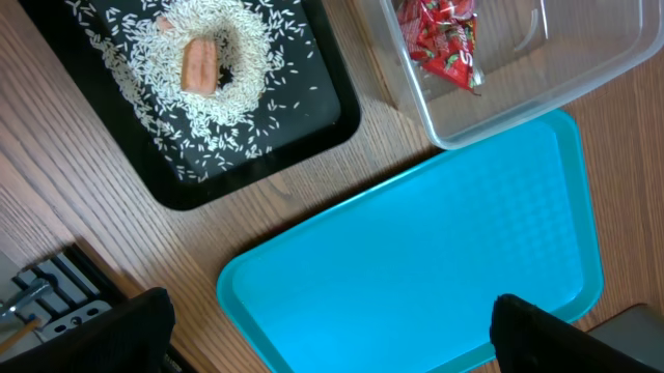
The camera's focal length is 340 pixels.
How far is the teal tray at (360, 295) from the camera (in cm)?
38.6
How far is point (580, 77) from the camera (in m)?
0.249
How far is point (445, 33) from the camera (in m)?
0.250
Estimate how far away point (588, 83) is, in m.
0.235
